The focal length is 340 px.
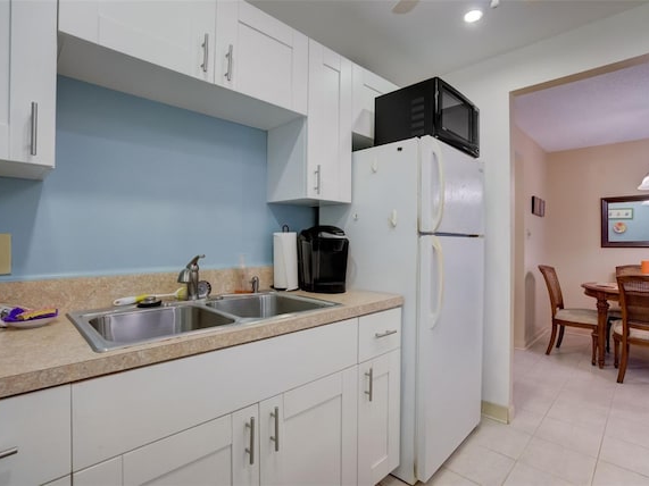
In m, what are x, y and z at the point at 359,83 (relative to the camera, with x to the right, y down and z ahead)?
(0.20, -0.90, 1.91)

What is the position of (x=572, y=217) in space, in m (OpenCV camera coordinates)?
(3.34, -0.34, 4.46)

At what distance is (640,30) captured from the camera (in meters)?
1.69

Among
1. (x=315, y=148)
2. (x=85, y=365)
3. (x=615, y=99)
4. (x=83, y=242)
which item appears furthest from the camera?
(x=615, y=99)

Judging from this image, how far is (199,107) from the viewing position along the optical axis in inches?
62.6

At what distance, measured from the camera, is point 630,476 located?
5.38ft

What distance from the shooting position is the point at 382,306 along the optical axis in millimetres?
1533

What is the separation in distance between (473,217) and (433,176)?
1.65ft

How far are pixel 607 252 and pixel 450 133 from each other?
3.89 m

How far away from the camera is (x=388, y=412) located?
1.56 metres

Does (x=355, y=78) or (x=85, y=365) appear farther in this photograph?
(x=355, y=78)

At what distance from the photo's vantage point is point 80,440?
0.76 metres

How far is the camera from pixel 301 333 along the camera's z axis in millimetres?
1196

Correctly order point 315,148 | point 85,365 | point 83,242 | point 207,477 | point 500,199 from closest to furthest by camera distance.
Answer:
point 85,365
point 207,477
point 83,242
point 315,148
point 500,199

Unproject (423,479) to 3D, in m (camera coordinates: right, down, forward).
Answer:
(0.46, 1.11, 1.57)

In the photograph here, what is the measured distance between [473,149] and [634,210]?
139 inches

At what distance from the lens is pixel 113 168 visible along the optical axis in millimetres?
1417

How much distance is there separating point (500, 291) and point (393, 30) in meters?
1.73

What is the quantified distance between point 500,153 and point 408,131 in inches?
33.9

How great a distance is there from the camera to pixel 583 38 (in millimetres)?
1878

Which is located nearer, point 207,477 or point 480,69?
point 207,477

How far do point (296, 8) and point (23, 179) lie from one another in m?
1.45

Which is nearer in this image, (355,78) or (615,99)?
(355,78)
